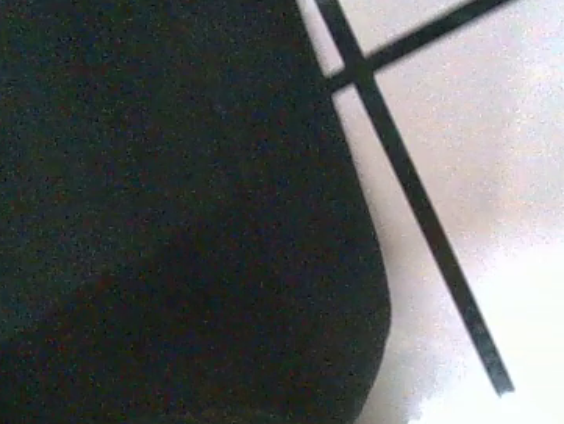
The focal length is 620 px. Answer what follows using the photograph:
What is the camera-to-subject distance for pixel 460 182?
119 millimetres

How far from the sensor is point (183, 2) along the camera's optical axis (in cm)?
11.9

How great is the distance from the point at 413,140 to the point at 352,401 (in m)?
0.055

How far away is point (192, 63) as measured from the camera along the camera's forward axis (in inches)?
4.76

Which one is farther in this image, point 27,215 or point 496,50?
point 27,215

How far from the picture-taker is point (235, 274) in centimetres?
12.8

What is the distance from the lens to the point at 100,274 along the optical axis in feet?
0.436

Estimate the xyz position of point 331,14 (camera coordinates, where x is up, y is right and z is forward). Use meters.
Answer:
(0.036, 0.009, 0.118)

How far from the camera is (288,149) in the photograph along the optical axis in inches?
4.74

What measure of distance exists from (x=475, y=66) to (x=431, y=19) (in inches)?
0.45

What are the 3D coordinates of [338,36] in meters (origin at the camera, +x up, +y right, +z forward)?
(0.032, 0.010, 0.119)

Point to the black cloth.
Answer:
(60,169)

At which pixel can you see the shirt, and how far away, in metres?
[199,216], 0.126 metres

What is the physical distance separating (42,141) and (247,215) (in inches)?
1.81

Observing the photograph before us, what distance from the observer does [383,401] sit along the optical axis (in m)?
0.131

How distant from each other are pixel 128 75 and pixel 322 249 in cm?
5.1

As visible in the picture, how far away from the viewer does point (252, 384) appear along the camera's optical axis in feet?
0.429

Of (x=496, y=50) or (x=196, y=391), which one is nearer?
(x=496, y=50)
